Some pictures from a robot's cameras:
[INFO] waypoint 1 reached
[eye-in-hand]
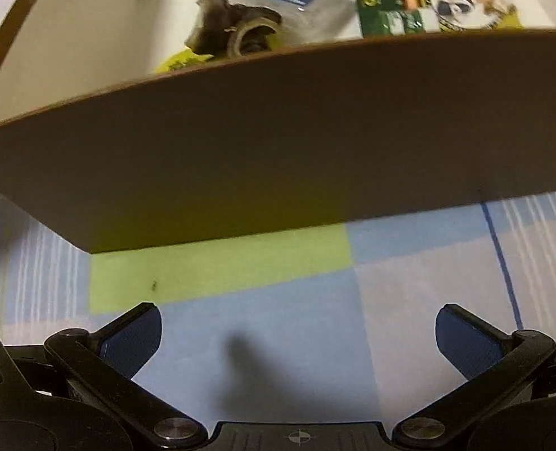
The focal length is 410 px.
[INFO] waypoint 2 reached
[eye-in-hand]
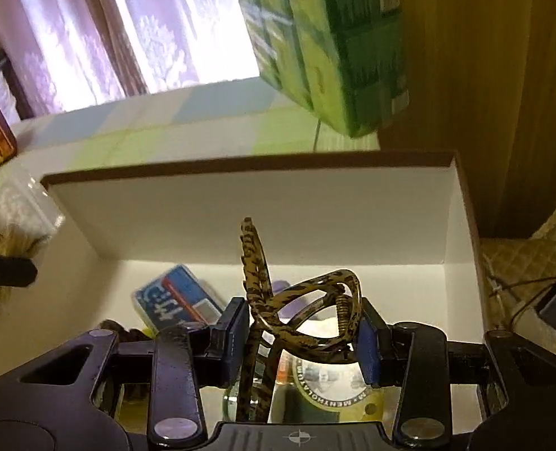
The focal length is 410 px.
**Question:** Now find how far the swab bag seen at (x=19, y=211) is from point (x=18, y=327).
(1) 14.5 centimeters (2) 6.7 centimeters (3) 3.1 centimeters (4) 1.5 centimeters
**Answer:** 1

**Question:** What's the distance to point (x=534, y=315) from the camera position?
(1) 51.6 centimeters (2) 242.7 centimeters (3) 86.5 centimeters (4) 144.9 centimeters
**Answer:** 1

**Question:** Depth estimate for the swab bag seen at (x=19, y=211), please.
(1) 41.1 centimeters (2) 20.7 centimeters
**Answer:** 2

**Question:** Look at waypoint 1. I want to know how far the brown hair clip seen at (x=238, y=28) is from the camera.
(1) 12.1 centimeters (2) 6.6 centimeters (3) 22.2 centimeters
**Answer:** 3

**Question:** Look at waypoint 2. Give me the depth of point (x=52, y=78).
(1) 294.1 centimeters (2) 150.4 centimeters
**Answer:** 2

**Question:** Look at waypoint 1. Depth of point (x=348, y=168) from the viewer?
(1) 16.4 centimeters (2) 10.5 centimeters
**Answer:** 1

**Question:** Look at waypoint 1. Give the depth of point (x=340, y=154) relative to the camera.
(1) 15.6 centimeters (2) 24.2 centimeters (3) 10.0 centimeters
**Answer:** 1

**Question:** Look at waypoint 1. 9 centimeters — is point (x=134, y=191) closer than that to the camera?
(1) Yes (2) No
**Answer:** 2

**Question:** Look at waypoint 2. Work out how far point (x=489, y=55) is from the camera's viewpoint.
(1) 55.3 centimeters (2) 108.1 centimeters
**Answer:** 1

